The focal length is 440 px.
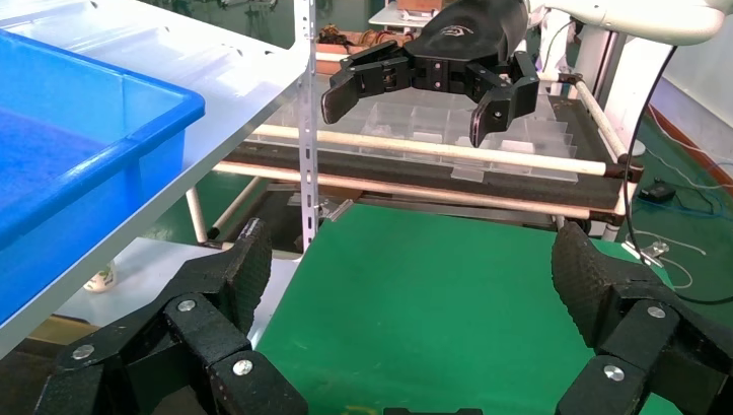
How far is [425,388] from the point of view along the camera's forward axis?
1.712 feet

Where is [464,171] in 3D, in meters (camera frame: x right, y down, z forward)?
(0.228, -0.082, 1.011)

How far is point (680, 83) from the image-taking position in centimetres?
306.8

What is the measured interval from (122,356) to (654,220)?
2.72 meters

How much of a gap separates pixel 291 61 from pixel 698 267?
2.21 m

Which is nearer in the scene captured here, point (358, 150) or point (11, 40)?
point (11, 40)

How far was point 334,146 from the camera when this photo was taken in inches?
42.94

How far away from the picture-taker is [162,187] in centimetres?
36.8

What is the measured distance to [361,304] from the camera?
63.1 cm

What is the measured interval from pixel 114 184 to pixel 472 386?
1.436 feet

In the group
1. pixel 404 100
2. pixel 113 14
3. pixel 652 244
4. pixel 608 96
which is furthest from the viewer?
pixel 652 244

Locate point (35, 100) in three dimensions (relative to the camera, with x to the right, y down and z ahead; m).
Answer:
(-0.279, -0.090, 0.387)

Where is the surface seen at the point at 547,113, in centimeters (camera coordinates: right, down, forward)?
(52.7, -27.4, 125.3)

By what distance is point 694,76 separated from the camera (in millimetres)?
2928

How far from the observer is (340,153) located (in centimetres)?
108.5

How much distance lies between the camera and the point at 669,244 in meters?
2.13

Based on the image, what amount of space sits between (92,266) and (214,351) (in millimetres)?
260

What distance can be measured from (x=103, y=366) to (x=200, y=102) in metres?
0.30

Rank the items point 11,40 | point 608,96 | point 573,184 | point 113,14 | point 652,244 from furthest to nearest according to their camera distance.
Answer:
point 652,244 → point 608,96 → point 573,184 → point 113,14 → point 11,40

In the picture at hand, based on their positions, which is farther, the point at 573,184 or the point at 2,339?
the point at 573,184

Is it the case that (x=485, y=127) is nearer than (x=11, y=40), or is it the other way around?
(x=485, y=127)

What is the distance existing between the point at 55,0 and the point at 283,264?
0.52 metres

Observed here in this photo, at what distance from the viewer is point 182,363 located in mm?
107
